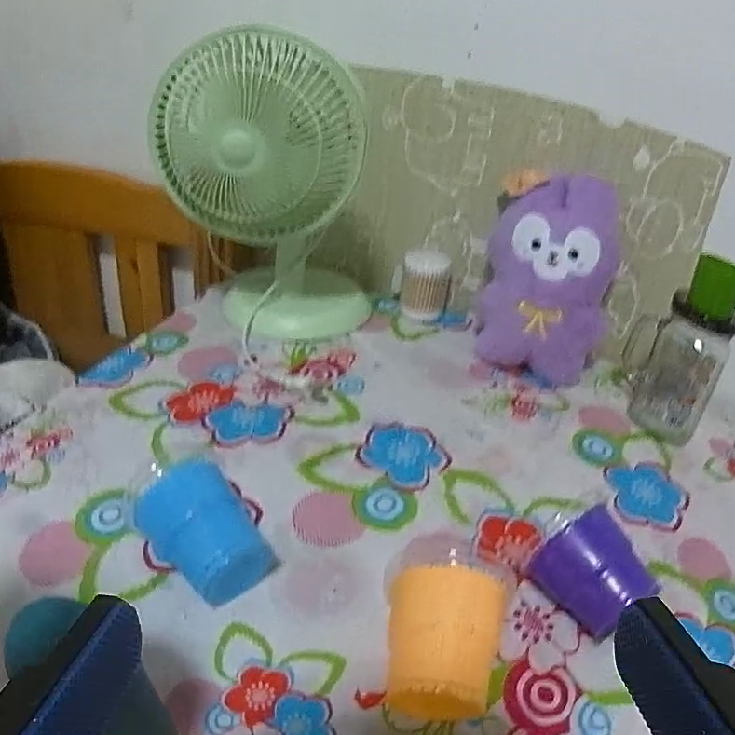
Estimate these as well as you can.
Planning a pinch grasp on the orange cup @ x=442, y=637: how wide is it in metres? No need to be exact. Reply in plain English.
Close to 0.06 meters.
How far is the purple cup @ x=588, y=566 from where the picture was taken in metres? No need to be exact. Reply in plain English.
About 0.33 meters.
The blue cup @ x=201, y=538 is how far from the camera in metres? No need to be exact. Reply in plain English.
Looks like 0.32 meters.
